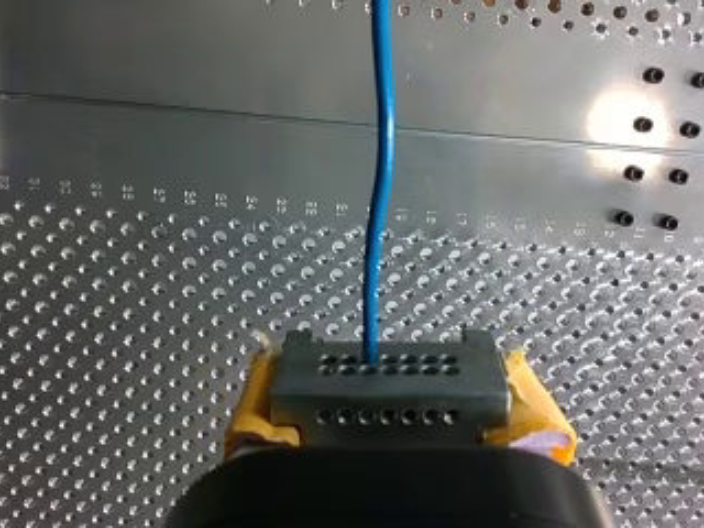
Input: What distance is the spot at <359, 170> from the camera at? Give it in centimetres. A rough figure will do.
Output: 43cm
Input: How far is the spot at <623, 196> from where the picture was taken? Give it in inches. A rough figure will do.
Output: 17in
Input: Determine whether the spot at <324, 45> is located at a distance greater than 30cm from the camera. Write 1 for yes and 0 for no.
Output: 1
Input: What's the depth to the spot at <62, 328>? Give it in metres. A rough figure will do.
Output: 0.47m
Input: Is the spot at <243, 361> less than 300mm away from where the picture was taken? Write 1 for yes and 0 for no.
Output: 0
